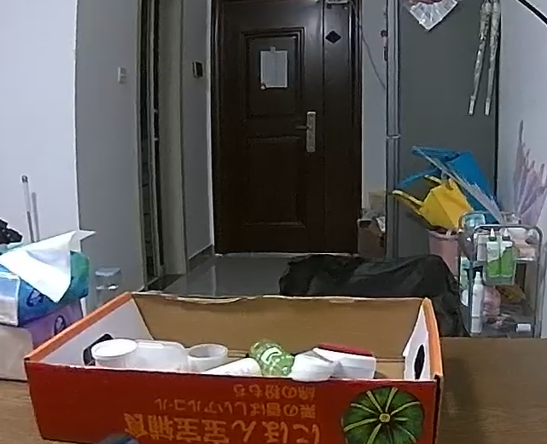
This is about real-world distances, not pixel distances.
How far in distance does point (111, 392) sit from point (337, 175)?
4472 millimetres

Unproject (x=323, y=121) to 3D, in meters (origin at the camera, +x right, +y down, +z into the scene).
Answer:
(0.375, -0.773, 4.832)

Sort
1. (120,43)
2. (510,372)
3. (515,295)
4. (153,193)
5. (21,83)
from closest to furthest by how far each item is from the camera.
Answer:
(510,372) → (515,295) → (21,83) → (120,43) → (153,193)

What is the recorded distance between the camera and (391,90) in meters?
3.056

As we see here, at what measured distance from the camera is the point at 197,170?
15.623ft

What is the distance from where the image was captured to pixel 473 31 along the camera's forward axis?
2933 millimetres

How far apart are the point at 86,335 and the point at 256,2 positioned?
180.57 inches

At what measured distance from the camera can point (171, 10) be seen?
13.772 feet

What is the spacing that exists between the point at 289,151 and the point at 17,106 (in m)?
2.449

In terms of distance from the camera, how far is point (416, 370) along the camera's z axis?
21.51 inches

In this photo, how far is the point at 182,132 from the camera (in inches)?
170.39

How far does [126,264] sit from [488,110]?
2089 mm

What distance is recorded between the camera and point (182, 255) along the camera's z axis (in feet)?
14.087

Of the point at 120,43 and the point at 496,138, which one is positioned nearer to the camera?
the point at 496,138

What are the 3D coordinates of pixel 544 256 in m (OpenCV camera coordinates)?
(0.909, 0.106, 2.001)

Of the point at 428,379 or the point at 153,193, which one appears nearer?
the point at 428,379

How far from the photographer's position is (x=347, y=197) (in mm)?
4878
